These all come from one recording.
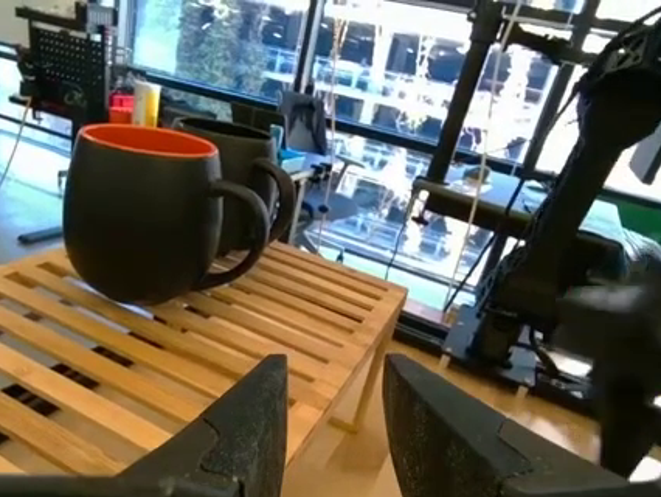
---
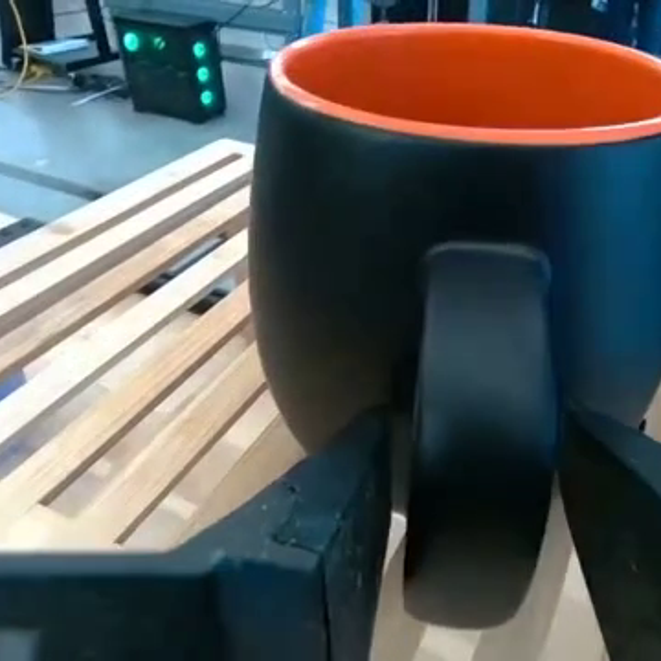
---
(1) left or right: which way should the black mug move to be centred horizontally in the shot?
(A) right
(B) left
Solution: (B)
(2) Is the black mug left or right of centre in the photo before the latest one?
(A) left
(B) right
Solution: (A)
